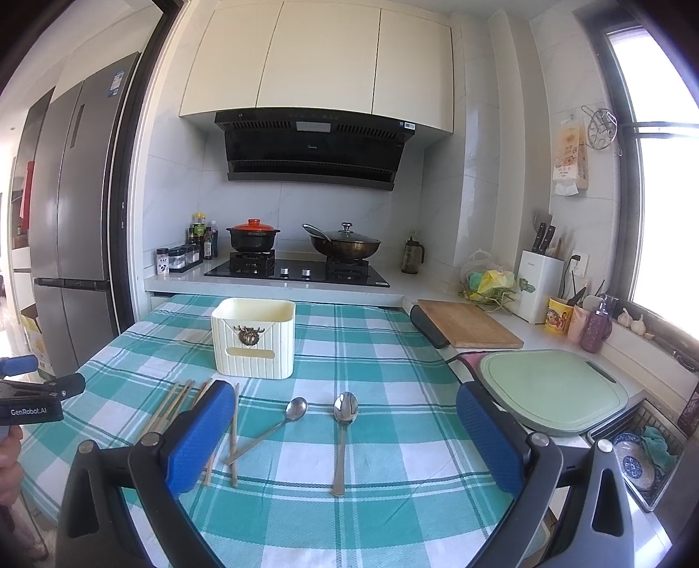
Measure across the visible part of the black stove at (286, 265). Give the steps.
Real size: about 71.1 cm
Edges: (226, 262), (376, 271)
Apparent size = sqrt((376 - 226)^2 + (271 - 262)^2) = 150 px
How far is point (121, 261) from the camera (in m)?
0.750
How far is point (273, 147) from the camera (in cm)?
112.2
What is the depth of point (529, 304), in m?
0.799
